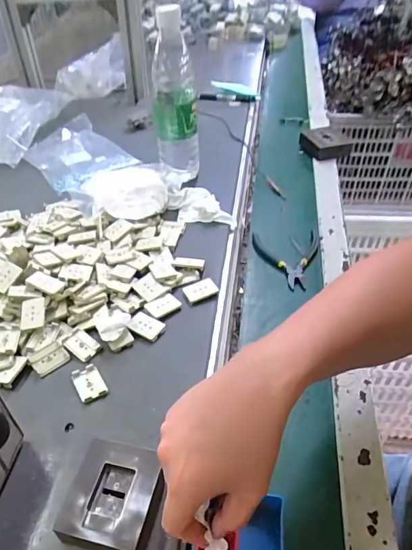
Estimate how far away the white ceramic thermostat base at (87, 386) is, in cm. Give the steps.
Edges: (86, 365), (102, 397)
Real size across the view: about 3.7 cm
Apparent size = sqrt((102 - 86)^2 + (397 - 365)^2) = 36 px
Focal length: about 440 px
Depth = focal length * real size / apparent size = 440 * 3.7 / 36 = 45.2 cm
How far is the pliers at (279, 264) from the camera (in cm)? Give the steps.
Edges: (252, 246), (318, 246)
Real size across the view: about 9.2 cm
Apparent size = 318 - 252 = 66 px
Depth = focal length * real size / apparent size = 440 * 9.2 / 66 = 61.3 cm
